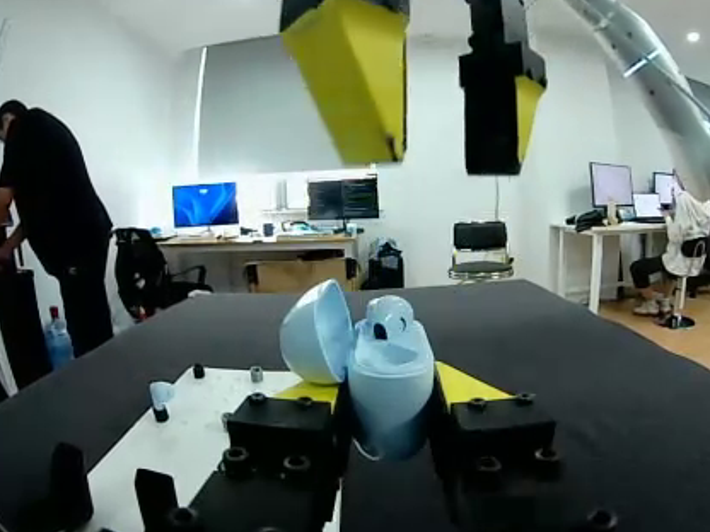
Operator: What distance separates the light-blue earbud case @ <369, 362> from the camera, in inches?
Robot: 3.8 in
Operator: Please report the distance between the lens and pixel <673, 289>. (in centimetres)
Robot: 188.7 cm
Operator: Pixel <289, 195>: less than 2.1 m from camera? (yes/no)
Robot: No
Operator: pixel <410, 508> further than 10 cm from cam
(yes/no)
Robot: Yes
